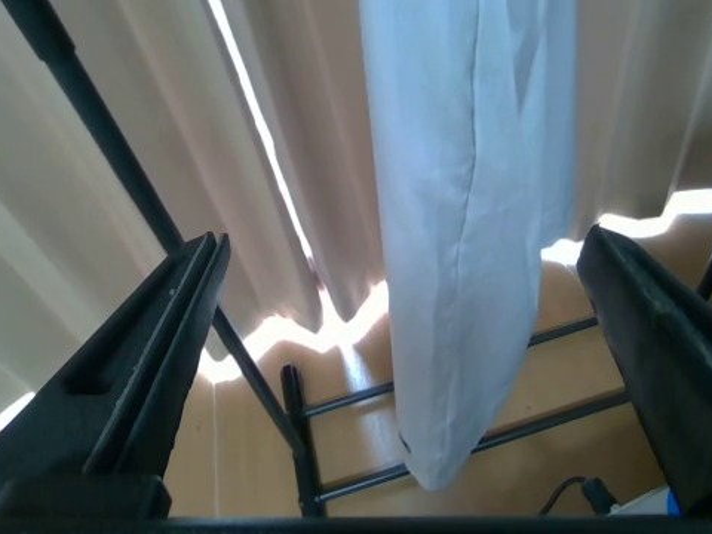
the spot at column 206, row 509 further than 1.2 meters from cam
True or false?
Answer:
False
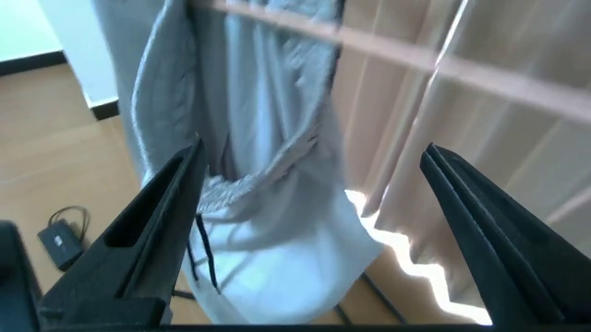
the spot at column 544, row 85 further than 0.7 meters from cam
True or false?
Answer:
False
